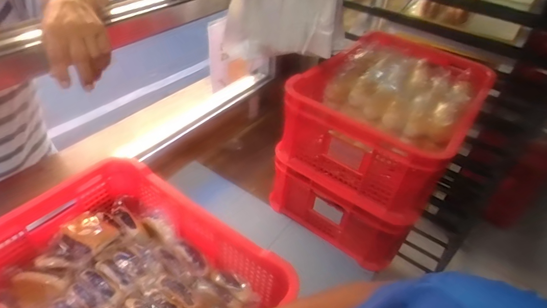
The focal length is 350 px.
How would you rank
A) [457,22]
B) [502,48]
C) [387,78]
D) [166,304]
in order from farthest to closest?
1. [457,22]
2. [502,48]
3. [387,78]
4. [166,304]

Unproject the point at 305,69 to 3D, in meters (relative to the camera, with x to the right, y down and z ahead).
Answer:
(0.109, -0.290, 1.209)

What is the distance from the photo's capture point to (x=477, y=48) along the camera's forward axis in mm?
1105

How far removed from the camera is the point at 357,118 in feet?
2.867

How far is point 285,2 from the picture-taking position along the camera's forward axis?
2.590 feet

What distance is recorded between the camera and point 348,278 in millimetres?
925

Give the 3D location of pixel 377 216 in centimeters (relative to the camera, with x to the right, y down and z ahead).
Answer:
(22.2, 13.5, 75.8)

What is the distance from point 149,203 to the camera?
2.716 feet

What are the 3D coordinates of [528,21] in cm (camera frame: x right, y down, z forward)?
(78.1, -40.6, 108.4)

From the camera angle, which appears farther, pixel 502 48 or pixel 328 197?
pixel 502 48

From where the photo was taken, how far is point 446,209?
1.571m

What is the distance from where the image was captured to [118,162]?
0.794m

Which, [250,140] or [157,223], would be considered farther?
[250,140]

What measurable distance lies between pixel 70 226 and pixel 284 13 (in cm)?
65.5

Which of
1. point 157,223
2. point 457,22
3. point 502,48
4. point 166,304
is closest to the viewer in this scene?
point 166,304

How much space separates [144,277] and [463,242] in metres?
1.463

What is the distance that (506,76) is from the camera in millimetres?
1224

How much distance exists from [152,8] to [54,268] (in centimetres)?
61.7

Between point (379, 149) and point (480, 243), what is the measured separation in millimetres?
1275

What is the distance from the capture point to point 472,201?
1659 millimetres

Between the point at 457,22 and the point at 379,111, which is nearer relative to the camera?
the point at 379,111

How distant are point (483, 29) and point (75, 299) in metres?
1.450

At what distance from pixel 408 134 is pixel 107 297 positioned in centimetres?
71.8
